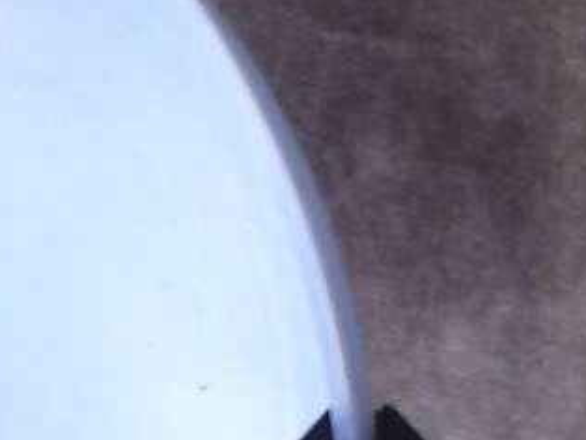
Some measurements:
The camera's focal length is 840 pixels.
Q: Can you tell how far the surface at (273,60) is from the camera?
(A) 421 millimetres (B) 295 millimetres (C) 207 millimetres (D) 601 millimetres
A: (C)
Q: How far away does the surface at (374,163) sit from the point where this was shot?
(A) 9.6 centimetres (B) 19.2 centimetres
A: (B)
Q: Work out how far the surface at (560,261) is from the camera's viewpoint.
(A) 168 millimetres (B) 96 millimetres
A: (A)
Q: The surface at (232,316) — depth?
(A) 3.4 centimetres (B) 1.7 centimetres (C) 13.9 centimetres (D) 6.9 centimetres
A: (C)
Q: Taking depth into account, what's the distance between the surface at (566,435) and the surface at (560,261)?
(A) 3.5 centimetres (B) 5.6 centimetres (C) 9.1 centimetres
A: (A)
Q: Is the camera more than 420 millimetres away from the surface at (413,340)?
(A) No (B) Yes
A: (A)
